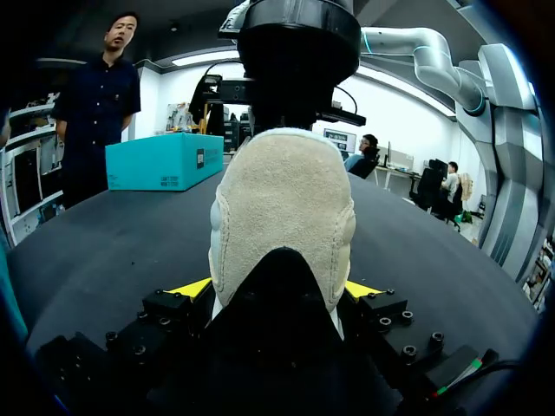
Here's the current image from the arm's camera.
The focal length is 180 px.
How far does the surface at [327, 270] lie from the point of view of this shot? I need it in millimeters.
74 millimetres.
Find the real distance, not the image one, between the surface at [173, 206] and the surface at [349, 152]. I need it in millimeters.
3113 millimetres.
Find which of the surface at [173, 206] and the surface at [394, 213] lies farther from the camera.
The surface at [394, 213].
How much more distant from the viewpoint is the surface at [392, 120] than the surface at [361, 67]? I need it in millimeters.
608 millimetres.
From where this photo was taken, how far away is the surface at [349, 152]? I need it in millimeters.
2854 millimetres.
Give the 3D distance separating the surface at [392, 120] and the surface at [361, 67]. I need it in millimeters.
1233 millimetres.
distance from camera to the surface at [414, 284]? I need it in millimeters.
143 millimetres.
